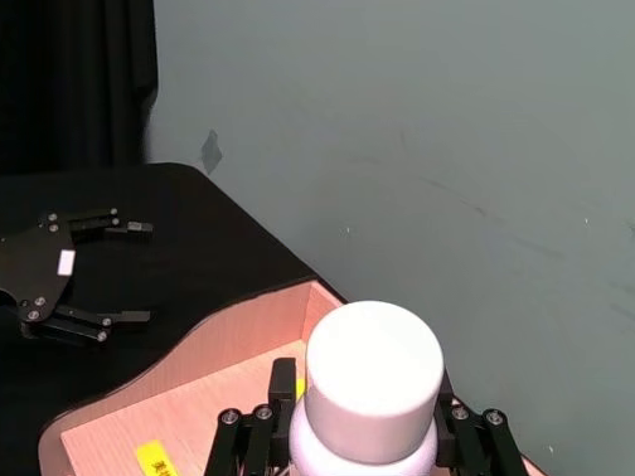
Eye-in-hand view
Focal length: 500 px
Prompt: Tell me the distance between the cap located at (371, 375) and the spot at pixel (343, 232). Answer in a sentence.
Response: The direct distance between the cap located at (371, 375) and the spot at pixel (343, 232) works out to 18.5 inches.

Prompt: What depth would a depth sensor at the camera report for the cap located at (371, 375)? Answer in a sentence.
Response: By my estimate, the cap located at (371, 375) is 4.7 inches from the camera.

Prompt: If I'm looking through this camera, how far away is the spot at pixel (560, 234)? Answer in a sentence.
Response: In this image, the depth of the spot at pixel (560, 234) is roughly 14.9 inches.

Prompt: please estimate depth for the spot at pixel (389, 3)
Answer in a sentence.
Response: By my estimate, the spot at pixel (389, 3) is 18.0 inches from the camera.

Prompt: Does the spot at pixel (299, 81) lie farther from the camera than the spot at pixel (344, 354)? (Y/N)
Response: Y

